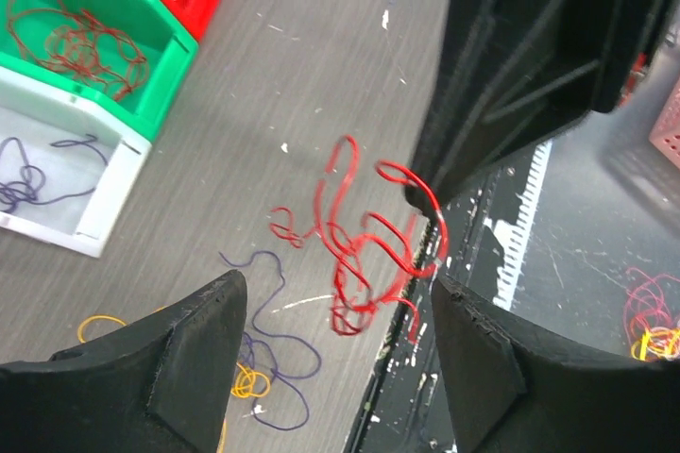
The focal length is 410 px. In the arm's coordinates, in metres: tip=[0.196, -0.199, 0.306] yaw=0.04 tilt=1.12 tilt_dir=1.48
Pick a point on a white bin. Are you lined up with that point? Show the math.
White bin: at (3, 106)
Spot straight below the gripper: (268, 308)
Offset right in the image ≈ -0.261 m
Offset up in the image ≈ 0.188 m
Image right, in the arm's axes = (cos(yaw), sin(yaw)) = (cos(0.04), sin(0.04)) = (0.999, 0.040)
Image up, in the arm's axes = (-sin(yaw), cos(yaw)) = (-0.040, 0.999)
Move = offset right * image right + offset up * image up = -0.261 * (0.999, 0.040) + 0.188 * (-0.040, 0.999) = (-0.268, 0.177) m
New position = tip + move = (0.196, -0.199) + (-0.268, 0.177) = (-0.072, -0.022) m
Distance to move = sqrt((-0.268)^2 + 0.177^2) = 0.321 m
Lined up (within 0.02 m)? 0.321 >= 0.02, so no
